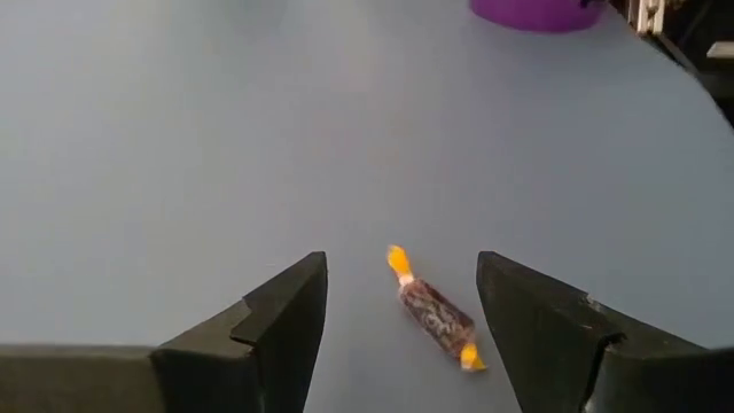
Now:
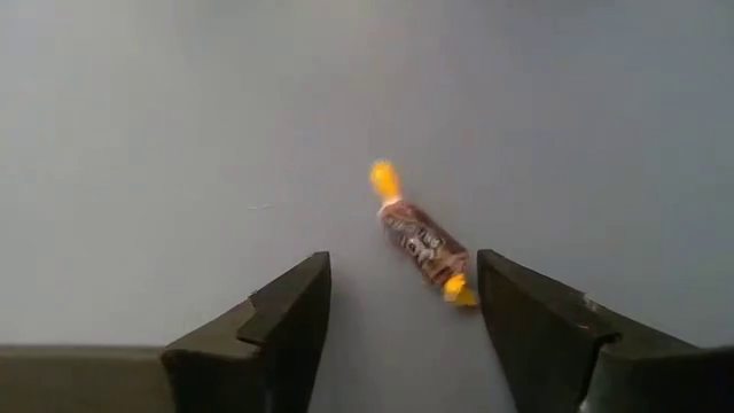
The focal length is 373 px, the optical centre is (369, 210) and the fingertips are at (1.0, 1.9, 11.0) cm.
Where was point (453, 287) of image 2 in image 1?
[468, 356]
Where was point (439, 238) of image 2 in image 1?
[452, 313]
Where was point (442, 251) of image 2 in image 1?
[456, 325]
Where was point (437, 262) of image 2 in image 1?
[453, 334]
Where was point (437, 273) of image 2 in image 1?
[453, 343]
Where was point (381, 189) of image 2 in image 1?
[397, 267]
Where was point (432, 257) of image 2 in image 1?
[449, 331]
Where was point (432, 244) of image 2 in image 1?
[448, 320]
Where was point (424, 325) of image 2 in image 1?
[439, 389]
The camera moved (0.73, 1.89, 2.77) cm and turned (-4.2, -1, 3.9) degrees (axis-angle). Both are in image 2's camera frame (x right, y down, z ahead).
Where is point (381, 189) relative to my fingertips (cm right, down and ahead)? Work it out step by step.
In image 1: (397, 267)
Lens distortion: small
Corrected for the turn = (397, 267) rotated by (4.2, 1, -3.9) degrees = (406, 237)
Shift in y = 237 - 189 = 48 px
Pixels from centre = 237 - 210 = 27 px
Depth = (focal length · move down - pixels from centre · move ahead) / shift = (373 · 1.89 - 27 · 2.77) / 48 = (704.97 - 74.79) / 48 = 630.18 / 48 = 13.1 cm
Right of the camera = (x - centre x) · depth / focal length = (381 - 369) · 13.1 / 373 = 0.4 cm
Down from the camera = (y - centre y) · depth / focal length = (189 - 210) · 13.1 / 373 = -0.7 cm
From the fingertips = (right, down, depth) - fingertips = (0.4, -0.7, 13.1) - (1.0, 1.9, 11.0) = (-0.6, -2.6, 2.1) cm
Between the fingers? no
